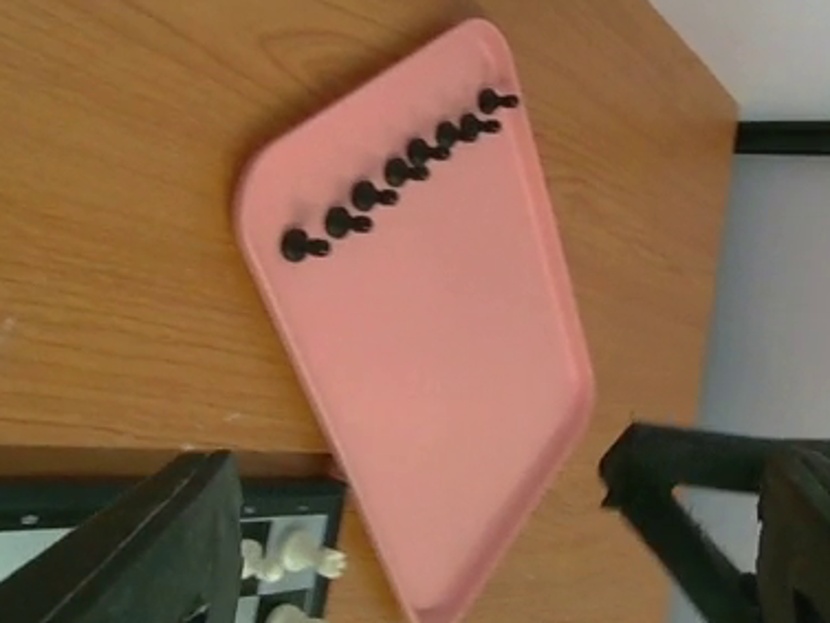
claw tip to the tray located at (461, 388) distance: 42.6 cm
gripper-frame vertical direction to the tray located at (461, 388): down
